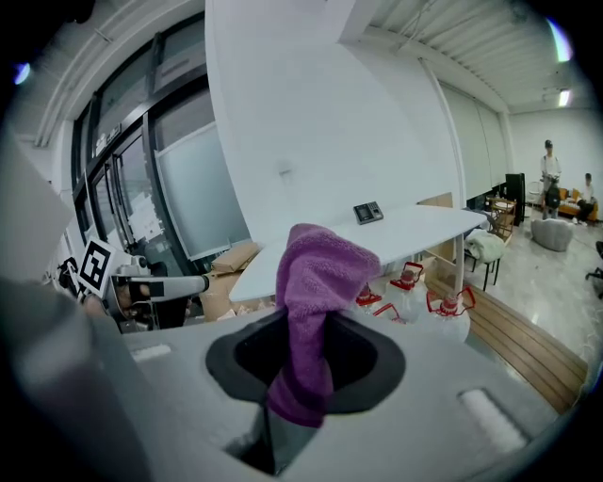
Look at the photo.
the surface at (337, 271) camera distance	0.097 m.
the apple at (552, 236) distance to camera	Apple not found.
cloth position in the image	(317, 283)
